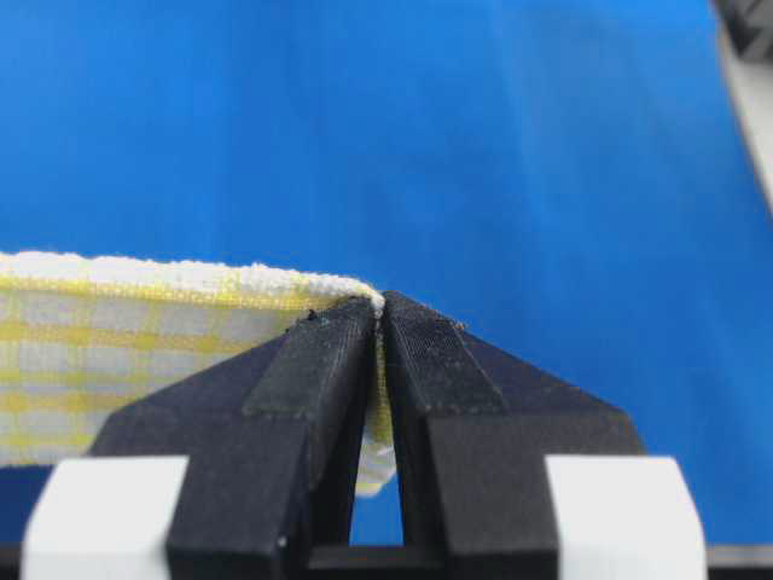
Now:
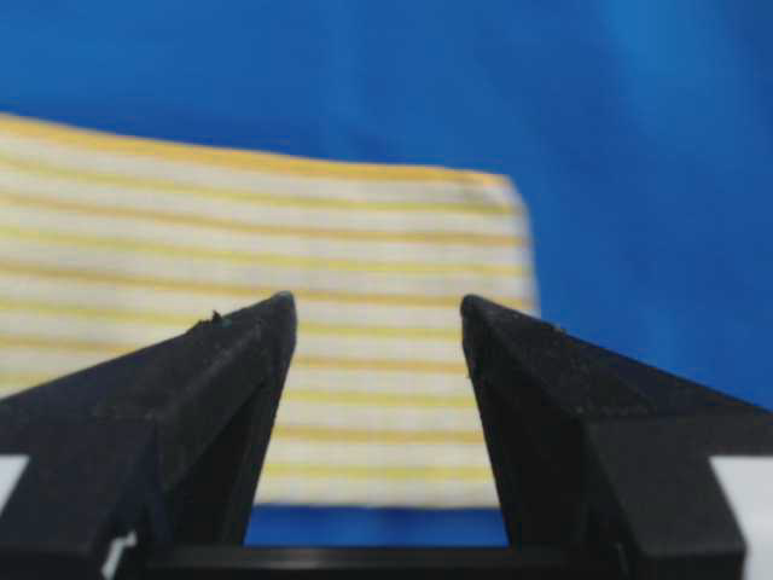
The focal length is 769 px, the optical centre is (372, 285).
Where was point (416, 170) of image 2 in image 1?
hidden
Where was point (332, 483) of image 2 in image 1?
out of view
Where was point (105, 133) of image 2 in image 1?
out of view
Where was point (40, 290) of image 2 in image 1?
out of view
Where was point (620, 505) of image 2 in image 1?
on the gripper
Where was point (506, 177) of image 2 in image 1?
hidden
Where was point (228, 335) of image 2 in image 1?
on the gripper
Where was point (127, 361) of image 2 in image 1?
on the gripper
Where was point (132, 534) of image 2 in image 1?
on the gripper
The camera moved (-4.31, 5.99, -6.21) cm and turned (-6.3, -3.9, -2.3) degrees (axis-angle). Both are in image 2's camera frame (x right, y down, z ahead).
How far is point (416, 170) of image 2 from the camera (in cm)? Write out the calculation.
In image 1: hidden, so can't triangulate
Depth by eye ≈ 31.4 cm
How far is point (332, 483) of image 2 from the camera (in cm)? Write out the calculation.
In image 1: out of view, so can't triangulate
Depth by eye ≈ 26.4 cm
